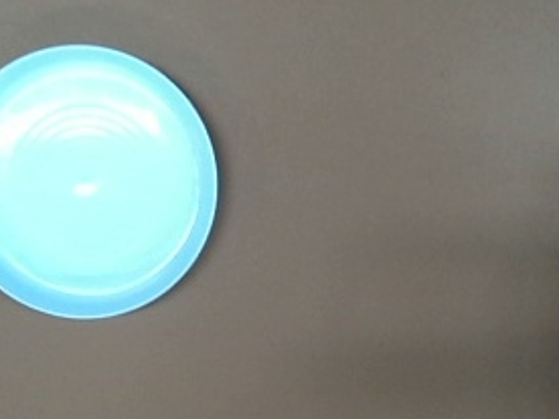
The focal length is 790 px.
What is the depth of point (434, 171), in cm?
55.6
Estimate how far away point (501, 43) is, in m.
0.54
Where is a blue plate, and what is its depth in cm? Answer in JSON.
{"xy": [84, 181], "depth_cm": 54.7}
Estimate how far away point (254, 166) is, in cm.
55.3
